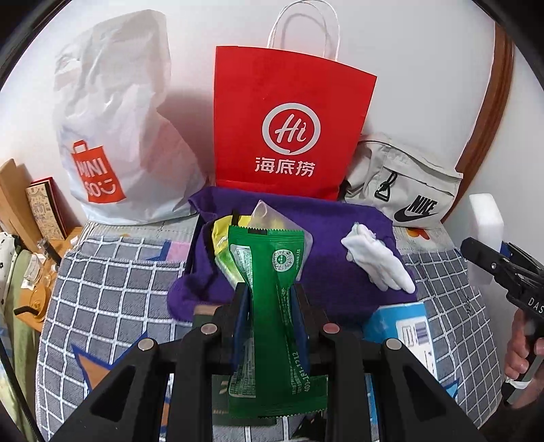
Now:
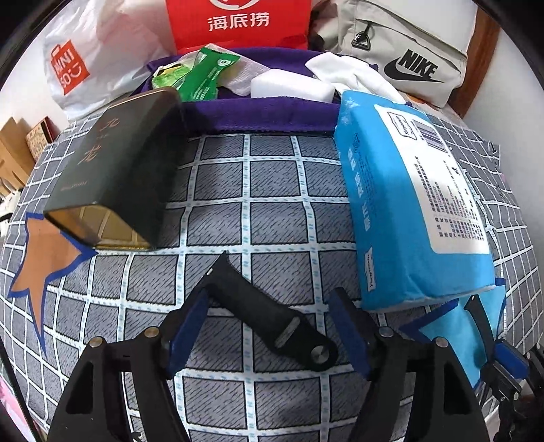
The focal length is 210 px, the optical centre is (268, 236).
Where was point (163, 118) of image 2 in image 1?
hidden
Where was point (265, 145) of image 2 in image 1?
hidden
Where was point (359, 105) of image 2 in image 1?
[388, 327]
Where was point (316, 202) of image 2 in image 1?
hidden
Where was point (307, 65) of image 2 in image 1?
[343, 242]
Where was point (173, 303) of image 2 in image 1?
[284, 439]
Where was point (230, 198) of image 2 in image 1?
hidden
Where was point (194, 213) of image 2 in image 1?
hidden
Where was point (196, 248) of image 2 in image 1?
hidden
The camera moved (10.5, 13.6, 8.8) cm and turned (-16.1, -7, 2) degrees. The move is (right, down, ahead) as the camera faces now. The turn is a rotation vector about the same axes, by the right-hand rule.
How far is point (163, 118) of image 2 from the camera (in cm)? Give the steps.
Same point in image 1: hidden, so can't triangulate
Depth by eye ≈ 11.6 cm
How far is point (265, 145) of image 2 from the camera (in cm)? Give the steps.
Same point in image 1: hidden, so can't triangulate
Depth by eye ≈ 17.0 cm
